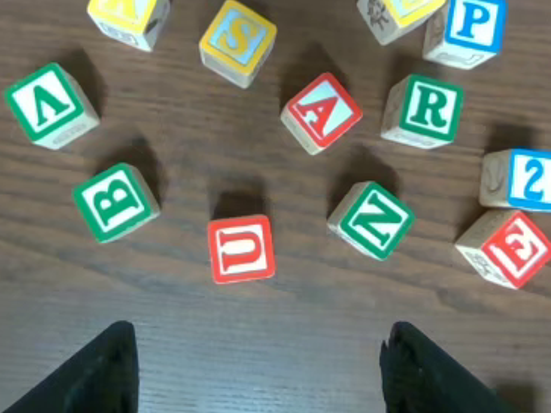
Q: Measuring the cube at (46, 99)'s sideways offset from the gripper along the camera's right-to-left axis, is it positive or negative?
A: positive
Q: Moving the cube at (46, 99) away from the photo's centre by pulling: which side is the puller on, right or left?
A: left
